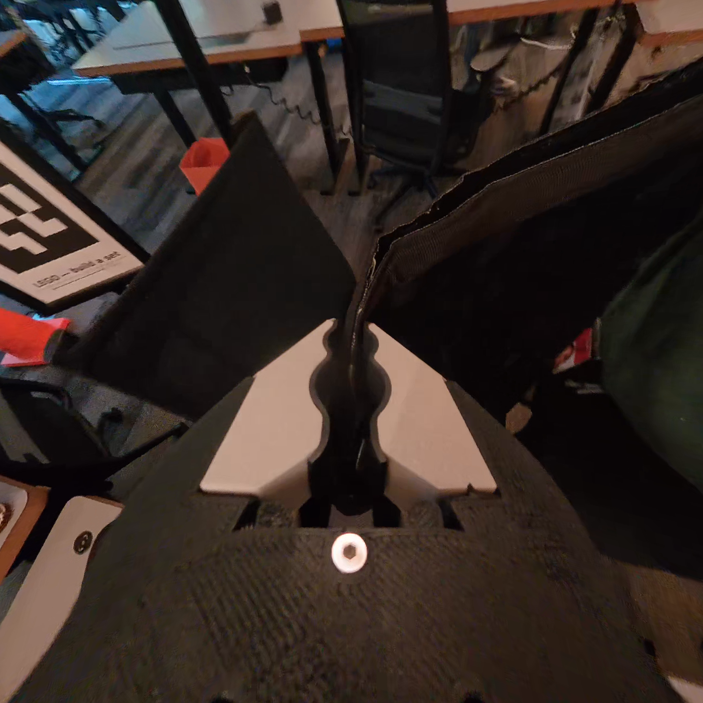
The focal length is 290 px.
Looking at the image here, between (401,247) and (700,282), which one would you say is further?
(700,282)

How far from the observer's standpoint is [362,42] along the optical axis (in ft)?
3.638

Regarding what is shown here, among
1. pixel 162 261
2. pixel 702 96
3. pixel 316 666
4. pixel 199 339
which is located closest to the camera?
pixel 316 666

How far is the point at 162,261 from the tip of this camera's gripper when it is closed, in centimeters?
32.7

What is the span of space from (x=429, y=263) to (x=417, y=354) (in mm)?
89

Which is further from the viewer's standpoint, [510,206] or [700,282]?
[700,282]

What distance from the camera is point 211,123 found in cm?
255.1

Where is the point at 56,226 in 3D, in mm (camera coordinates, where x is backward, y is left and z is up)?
(-460, 460, 194)

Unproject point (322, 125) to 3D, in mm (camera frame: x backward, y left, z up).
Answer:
(-1755, 171, 1343)

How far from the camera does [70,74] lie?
11.384 ft

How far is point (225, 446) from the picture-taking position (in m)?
0.073

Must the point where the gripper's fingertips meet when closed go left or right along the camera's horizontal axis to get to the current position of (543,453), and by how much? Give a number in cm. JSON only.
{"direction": "right", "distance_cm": 29.6}

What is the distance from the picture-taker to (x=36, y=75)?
91.87 inches

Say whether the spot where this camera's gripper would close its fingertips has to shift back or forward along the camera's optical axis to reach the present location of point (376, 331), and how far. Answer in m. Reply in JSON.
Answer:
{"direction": "back", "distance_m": 0.032}

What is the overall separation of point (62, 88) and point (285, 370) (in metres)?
5.508

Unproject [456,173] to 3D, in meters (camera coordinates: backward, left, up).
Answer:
(-1.670, -0.596, 1.011)

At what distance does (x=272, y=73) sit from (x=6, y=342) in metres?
1.919

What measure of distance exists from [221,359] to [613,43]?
2171 millimetres

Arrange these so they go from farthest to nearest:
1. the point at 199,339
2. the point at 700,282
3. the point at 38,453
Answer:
the point at 38,453 > the point at 199,339 > the point at 700,282

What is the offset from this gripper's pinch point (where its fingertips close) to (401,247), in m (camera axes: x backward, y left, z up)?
(0.020, -0.023, 0.032)

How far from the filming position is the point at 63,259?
50.4 cm

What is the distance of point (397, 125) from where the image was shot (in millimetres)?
1311

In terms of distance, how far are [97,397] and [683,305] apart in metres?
2.071

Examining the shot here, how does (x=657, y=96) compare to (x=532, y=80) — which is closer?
(x=657, y=96)

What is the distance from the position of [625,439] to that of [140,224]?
8.947 ft

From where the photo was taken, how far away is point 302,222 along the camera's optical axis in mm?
554

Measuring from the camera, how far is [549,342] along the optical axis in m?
0.302
